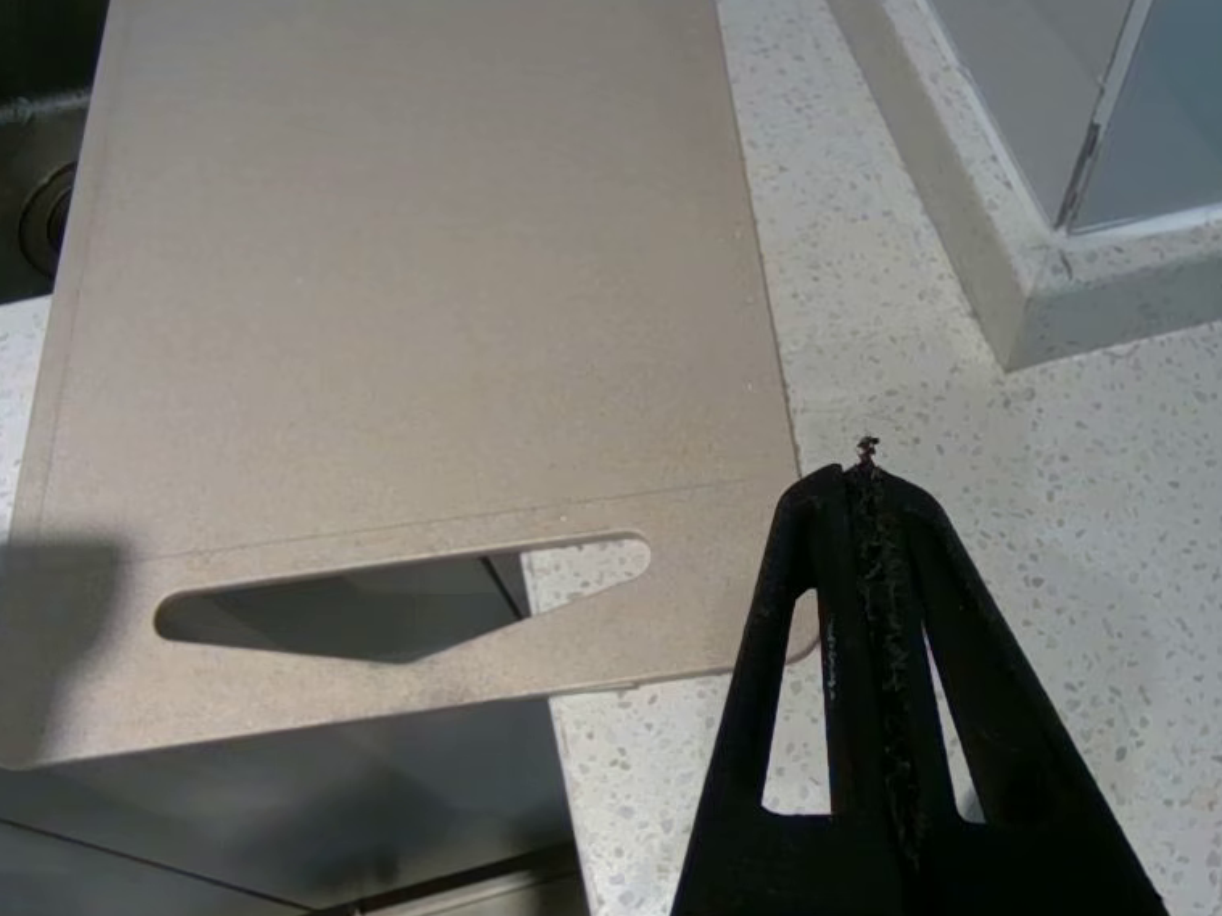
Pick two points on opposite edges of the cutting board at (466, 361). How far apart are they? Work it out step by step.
Physical span ≈ 25.2 cm
Endpoints: (42, 361), (776, 361)
Span in pixels = 776 - 42 = 734 px
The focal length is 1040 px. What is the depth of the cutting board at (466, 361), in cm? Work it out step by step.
Depth = focal length * physical span / span in pixels = 1040 * 25.2 / 734 = 35.7 cm
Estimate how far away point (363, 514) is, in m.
0.33
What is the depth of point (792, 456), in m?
0.33
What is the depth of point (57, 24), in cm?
65.9
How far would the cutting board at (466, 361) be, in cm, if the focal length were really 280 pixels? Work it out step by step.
Depth = focal length * physical span / span in pixels = 280 * 25.2 / 734 = 9.6 cm
